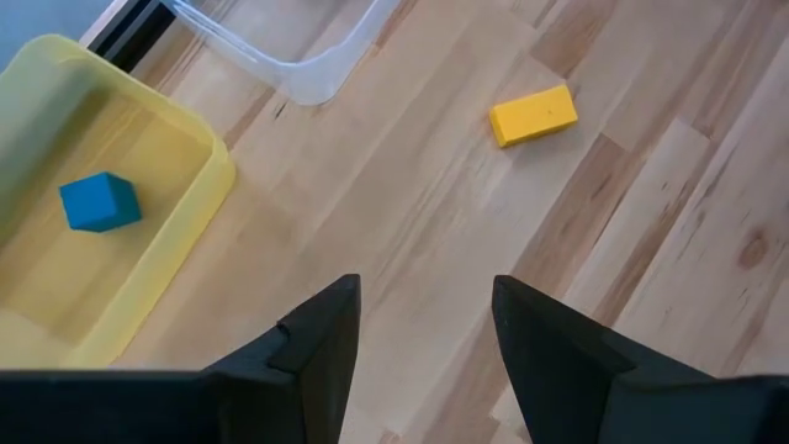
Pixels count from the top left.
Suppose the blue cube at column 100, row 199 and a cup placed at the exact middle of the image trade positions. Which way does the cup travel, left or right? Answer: left
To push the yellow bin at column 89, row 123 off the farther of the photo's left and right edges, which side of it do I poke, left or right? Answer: left
